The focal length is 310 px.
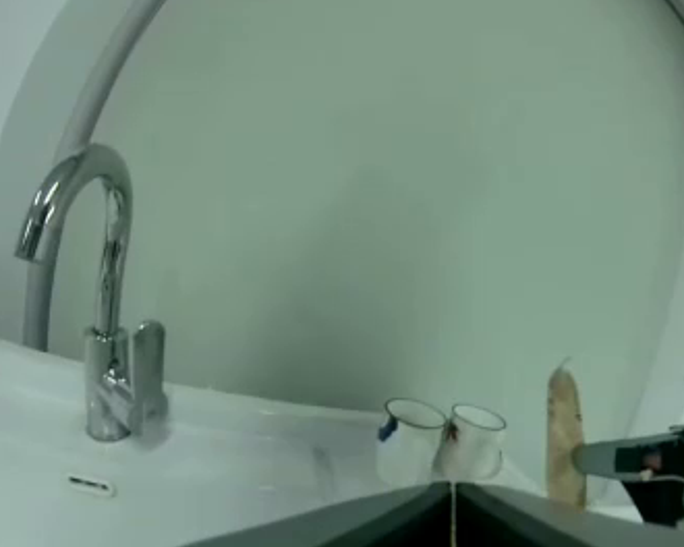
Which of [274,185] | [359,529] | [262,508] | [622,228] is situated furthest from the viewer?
[622,228]

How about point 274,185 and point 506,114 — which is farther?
point 506,114

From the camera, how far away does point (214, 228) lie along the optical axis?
0.503m

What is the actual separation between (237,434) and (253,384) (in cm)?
16.1

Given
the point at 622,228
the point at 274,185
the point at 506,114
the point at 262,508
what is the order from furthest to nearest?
the point at 622,228 > the point at 506,114 > the point at 274,185 > the point at 262,508

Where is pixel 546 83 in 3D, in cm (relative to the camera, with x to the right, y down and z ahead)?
(42.0, -46.3, 57.8)

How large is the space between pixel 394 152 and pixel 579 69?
0.577 metres

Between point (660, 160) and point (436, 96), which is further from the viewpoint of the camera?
point (660, 160)

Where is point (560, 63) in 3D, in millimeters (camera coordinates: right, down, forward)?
(470, -546, 584)

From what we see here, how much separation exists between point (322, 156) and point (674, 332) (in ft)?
3.850

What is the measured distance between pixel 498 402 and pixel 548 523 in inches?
25.14

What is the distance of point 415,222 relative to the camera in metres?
0.546

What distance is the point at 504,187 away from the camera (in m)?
0.569

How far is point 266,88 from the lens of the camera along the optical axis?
50.8 centimetres

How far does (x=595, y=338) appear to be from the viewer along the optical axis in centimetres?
62.2

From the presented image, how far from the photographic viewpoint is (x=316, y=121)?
20.45 inches

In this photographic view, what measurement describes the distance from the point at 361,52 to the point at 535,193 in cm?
43.7

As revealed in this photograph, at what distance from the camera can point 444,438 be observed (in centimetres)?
35.8

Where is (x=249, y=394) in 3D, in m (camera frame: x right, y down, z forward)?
(-0.159, 0.191, 0.510)

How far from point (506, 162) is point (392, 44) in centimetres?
31.3

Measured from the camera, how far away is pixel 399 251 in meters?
0.543

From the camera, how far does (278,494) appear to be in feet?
0.914

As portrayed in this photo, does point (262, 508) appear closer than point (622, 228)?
Yes
